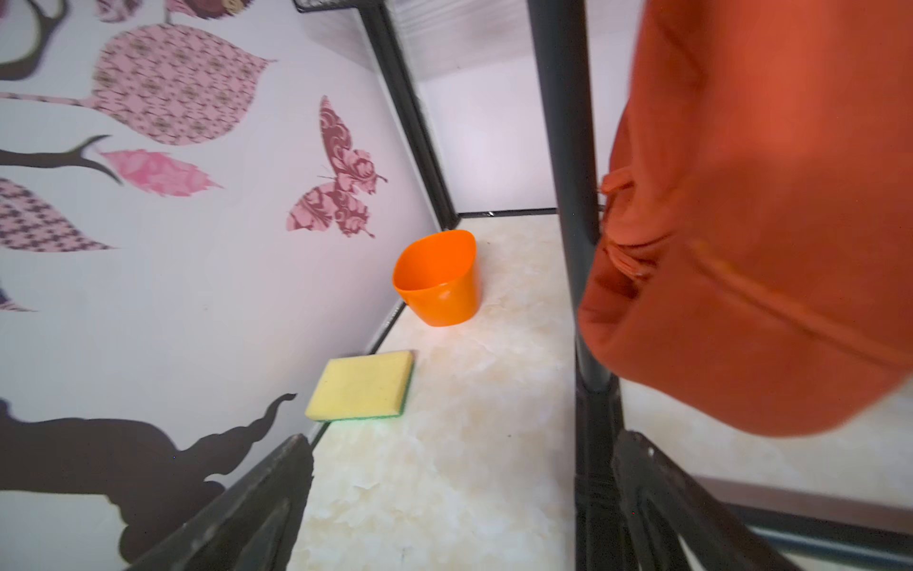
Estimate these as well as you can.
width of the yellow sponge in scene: 7.2 centimeters
